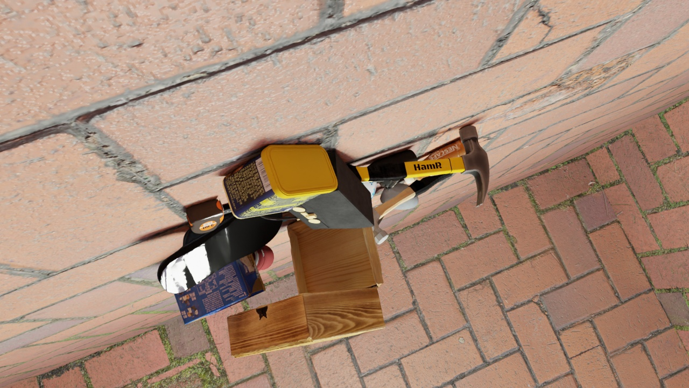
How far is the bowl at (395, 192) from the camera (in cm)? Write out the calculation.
Edge pixels: (380, 198), (418, 198)
Physical size across the line of sight ≈ 10.5 cm
Apparent size = 418 - 380 = 38 px
Focal length ≈ 490 px
Depth = focal length · physical size / apparent size = 490 · 10.5 / 38 = 135.4 cm
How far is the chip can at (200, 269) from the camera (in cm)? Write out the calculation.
Edge pixels: (163, 282), (254, 256)
Physical size across the line of sight ≈ 23.6 cm
Apparent size = √((254 - 163)² + (282 - 256)²) = 95 px
Depth = focal length · physical size / apparent size = 490 · 23.6 / 95 = 121.7 cm
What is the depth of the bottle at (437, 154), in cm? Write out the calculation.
Edge pixels: (404, 179), (463, 145)
Physical size across the line of sight ≈ 16.2 cm
Apparent size = √((463 - 404)² + (179 - 145)²) = 68 px
Depth = focal length · physical size / apparent size = 490 · 16.2 / 68 = 116.7 cm
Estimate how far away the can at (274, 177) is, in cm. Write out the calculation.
Edge pixels: (228, 201), (330, 158)
Physical size across the line of sight ≈ 16.3 cm
Apparent size = √((330 - 228)² + (201 - 158)²) = 111 px
Depth = focal length · physical size / apparent size = 490 · 16.3 / 111 = 72.0 cm
